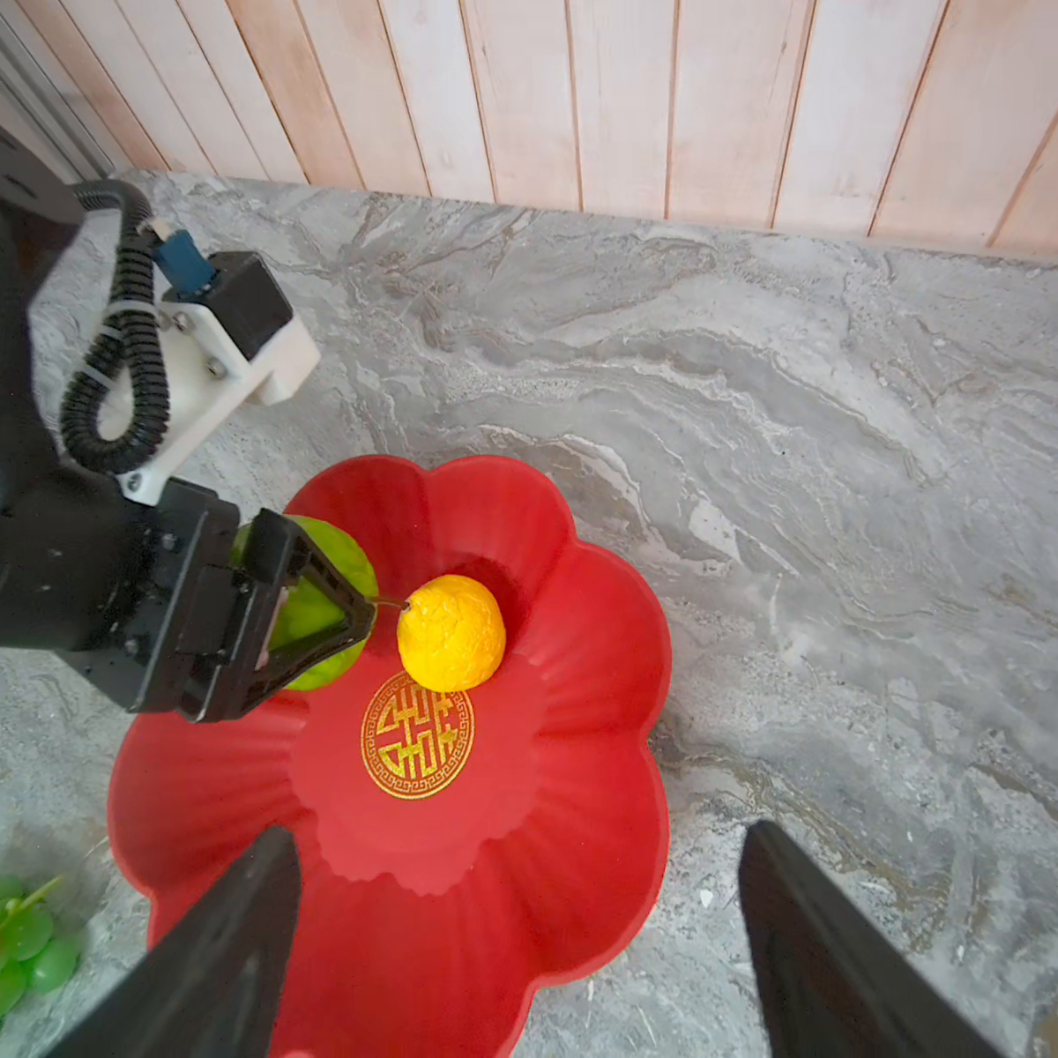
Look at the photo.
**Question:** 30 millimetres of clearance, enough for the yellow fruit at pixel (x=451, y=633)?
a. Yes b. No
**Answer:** b

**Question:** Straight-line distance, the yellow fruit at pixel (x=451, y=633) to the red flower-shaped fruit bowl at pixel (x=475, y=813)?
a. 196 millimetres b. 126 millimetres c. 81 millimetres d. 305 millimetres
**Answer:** c

